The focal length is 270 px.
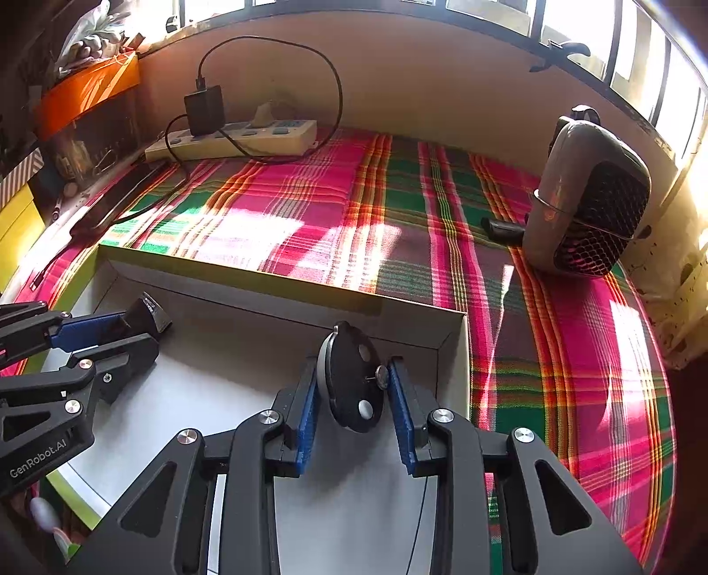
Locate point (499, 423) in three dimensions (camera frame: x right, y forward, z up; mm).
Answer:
(78, 117, -67)

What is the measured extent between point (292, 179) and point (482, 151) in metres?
0.29

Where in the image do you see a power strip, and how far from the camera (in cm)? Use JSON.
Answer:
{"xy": [210, 149], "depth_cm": 27.4}

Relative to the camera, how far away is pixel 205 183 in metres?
0.24

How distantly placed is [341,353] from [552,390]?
13.5 cm

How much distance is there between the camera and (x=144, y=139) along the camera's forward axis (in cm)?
36.2

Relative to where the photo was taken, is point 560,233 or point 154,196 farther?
point 154,196

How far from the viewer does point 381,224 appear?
0.667 feet

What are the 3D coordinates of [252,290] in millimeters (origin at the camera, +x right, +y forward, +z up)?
(-49, 129, 3)

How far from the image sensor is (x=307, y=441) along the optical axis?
0.07 meters

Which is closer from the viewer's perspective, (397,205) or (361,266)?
(361,266)

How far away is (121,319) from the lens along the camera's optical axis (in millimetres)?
110

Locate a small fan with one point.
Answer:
(583, 198)

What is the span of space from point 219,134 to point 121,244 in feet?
0.63

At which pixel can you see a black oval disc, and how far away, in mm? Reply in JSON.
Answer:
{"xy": [351, 379], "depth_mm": 102}

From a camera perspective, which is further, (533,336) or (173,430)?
(533,336)

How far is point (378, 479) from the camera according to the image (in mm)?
100

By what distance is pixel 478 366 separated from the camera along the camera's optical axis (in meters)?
0.14

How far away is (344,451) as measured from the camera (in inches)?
4.22
